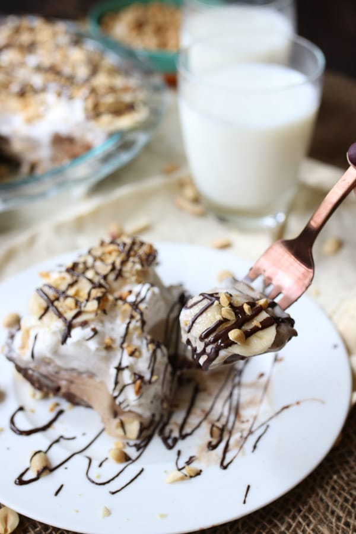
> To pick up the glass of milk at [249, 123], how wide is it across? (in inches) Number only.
3.1
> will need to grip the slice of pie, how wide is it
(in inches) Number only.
3.1
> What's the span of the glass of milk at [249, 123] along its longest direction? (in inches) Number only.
4.5
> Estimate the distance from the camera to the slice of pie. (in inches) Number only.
17.7
